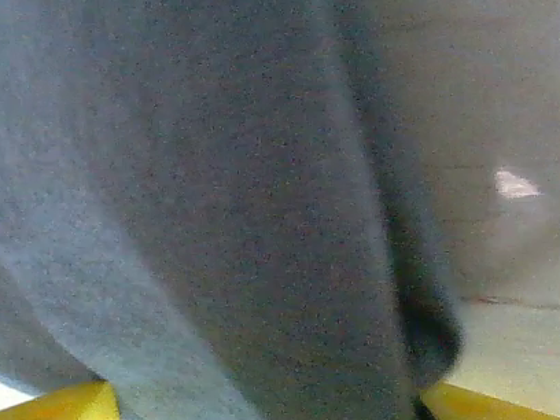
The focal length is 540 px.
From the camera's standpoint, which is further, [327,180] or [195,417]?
[195,417]

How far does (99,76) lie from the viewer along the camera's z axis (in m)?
0.064

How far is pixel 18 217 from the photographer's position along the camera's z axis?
83mm

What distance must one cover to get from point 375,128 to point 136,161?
0.100 ft

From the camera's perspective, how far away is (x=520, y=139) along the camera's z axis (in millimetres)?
62

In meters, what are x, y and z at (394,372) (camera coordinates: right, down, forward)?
(0.016, 0.023, 0.079)

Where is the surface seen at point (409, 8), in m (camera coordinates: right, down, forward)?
(0.014, -0.022, 0.059)

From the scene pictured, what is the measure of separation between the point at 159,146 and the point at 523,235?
0.047 meters

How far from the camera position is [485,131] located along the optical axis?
0.063m

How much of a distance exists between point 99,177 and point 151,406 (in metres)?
0.045

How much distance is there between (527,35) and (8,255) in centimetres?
8.3

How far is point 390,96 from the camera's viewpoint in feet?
0.217

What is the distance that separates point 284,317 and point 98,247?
0.029 m

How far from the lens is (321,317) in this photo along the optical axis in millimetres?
75

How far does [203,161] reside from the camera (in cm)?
6.7

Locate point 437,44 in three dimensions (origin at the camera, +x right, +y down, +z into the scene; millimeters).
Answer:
(17, -18, 60)

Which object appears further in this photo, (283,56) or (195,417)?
(195,417)

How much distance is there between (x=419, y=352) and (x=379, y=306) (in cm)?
1.5

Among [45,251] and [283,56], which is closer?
[283,56]

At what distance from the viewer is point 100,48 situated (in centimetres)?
6.3

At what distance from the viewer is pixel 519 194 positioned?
0.066 meters
